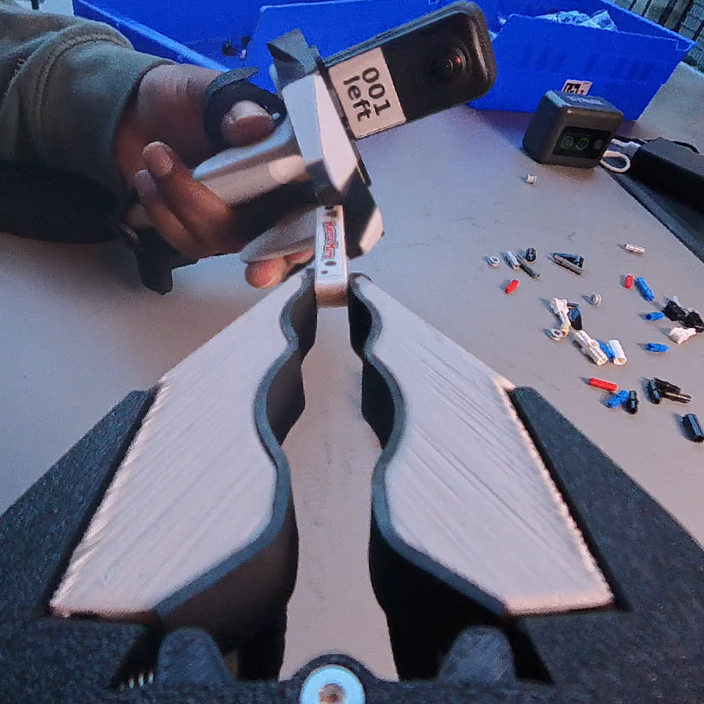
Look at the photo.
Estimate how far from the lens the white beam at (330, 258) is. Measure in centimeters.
14.4cm

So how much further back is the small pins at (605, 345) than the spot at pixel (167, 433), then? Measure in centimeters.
27.6cm

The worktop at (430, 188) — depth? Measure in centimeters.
47.7cm

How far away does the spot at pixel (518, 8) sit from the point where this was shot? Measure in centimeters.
77.9cm

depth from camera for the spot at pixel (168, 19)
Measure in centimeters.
56.4cm

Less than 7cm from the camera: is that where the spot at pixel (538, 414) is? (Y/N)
N

